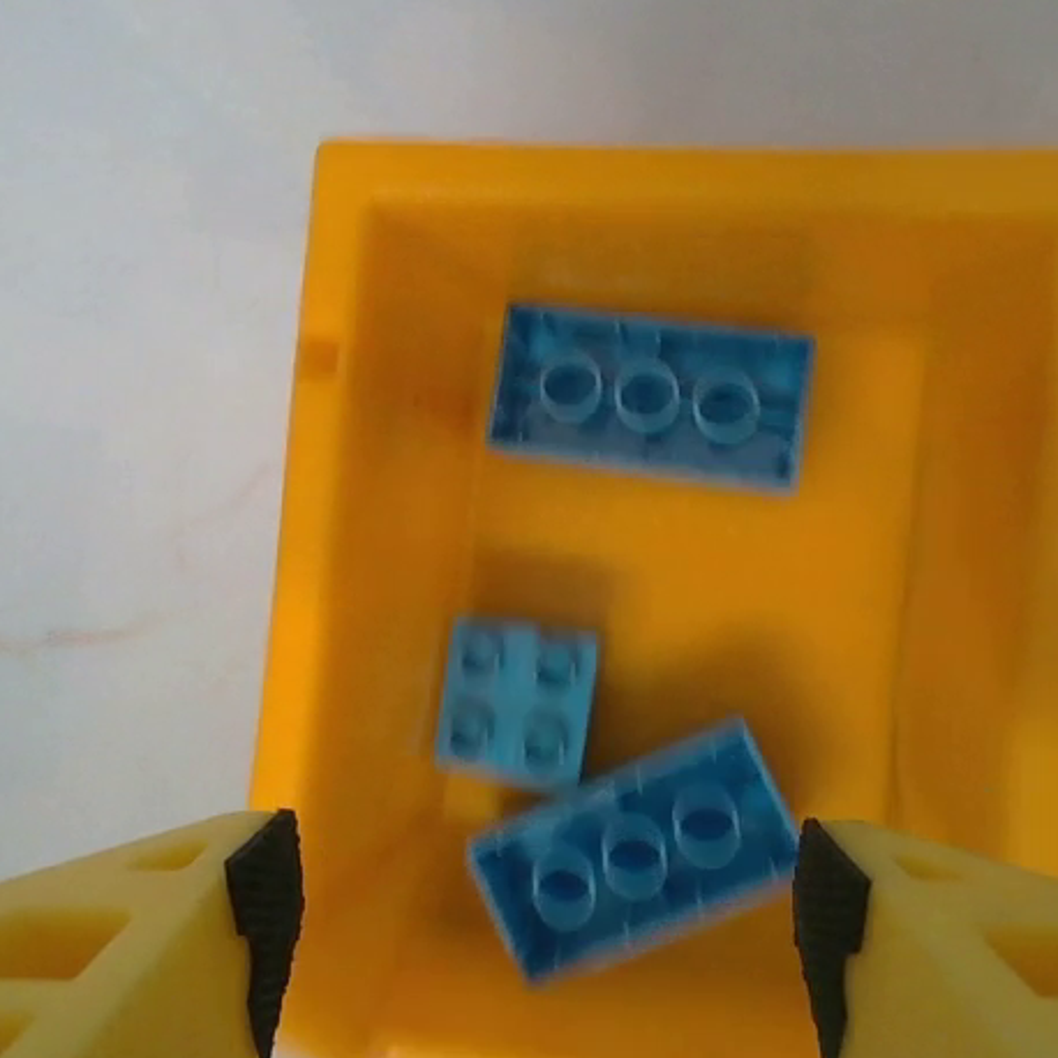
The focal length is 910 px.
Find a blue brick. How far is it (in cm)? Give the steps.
Pixel: (666, 844)
Edge pixels: (495, 919), (778, 795)
Apparent span = √((778 - 495)² + (919 - 795)²) = 309 px
Real span ≈ 6.2 cm
Distance from the camera = focal length × real span / apparent span = 910 × 6.2 / 309 = 18.3 cm
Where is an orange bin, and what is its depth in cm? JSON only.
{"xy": [902, 615], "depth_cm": 19.2}
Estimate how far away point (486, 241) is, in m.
0.151
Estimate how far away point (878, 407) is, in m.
0.195
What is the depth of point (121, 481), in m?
0.232
